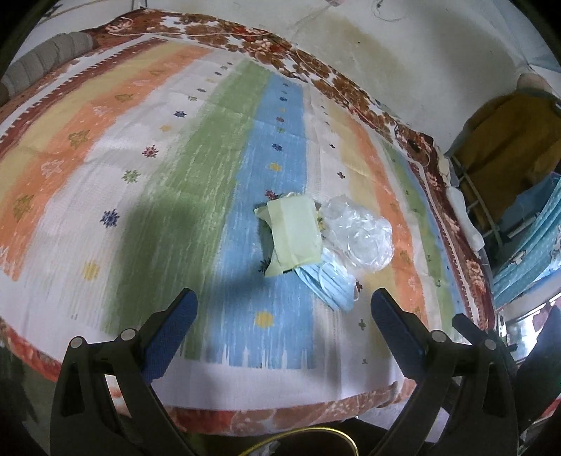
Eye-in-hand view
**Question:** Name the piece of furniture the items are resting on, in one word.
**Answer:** Bed

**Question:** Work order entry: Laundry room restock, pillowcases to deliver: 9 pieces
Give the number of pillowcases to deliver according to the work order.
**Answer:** 9 pieces

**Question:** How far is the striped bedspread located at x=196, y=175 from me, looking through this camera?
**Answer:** roughly 25.9 cm

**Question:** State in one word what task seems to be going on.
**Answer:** Tidying

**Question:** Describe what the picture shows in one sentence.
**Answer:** A black two-fingered gripper is held over a bed with a colorful striped, flower-patterned cover, on which lie a pale green cloth-like item, a light blue item with straps and a crumpled clear plastic bag.

